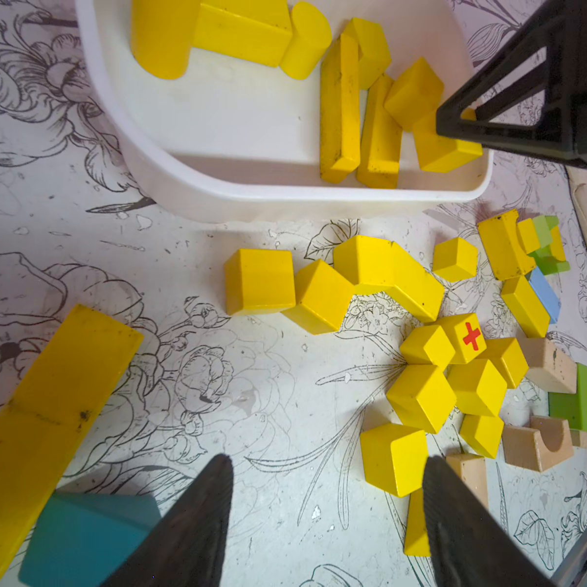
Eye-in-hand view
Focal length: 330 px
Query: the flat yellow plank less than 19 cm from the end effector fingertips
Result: yes
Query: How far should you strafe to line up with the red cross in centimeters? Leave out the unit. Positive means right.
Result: 10.5
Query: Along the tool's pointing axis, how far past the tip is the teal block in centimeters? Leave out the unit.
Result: 1.0
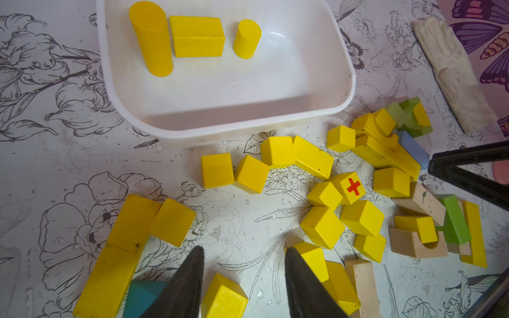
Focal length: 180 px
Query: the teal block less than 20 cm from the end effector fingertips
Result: yes
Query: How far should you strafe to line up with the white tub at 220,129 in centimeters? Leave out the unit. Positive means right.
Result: -2.1
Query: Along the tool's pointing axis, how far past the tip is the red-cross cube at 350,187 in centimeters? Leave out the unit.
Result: 11.3
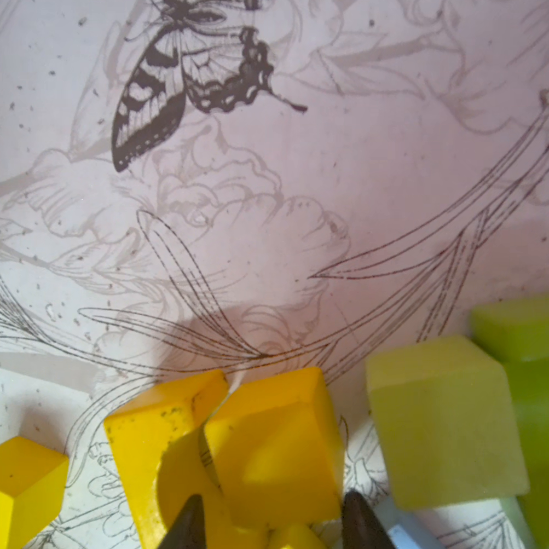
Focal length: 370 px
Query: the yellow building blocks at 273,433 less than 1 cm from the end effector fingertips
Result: no
